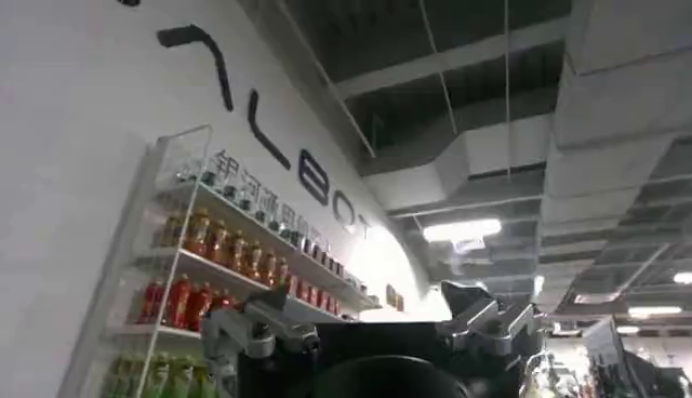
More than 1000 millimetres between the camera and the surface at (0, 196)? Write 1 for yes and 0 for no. 0
